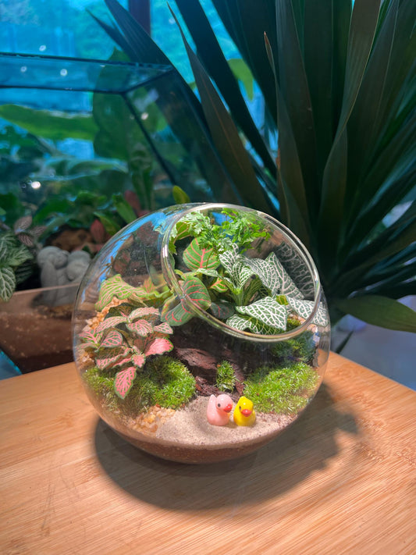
Q1. The round glass terrarium at pixel [202, 332] or the dark green leaf at pixel [226, 135], farther from camera?
A1. Ranking the round glass terrarium at pixel [202, 332] and the dark green leaf at pixel [226, 135] by depth, the farther comes out as the dark green leaf.

Q2. will need to grip the pink duck figurine at pixel [219, 410], how wide is it
A2. The pink duck figurine at pixel [219, 410] measures 0.016 m across.

Q3. In this image, is the round glass terrarium at pixel [202, 332] narrower than 0.1 m? Write 1 for yes and 0 for no.
A3. 0

Q4. Along its longest axis, how long is the pink duck figurine at pixel [219, 410]?
A4. In the real world, the longest dimension of the pink duck figurine at pixel [219, 410] is about 0.023 m.

Q5. depth from camera for the pink duck figurine at pixel [219, 410]
A5. Seen from the camera, the pink duck figurine at pixel [219, 410] lies at a depth of 0.351 m.

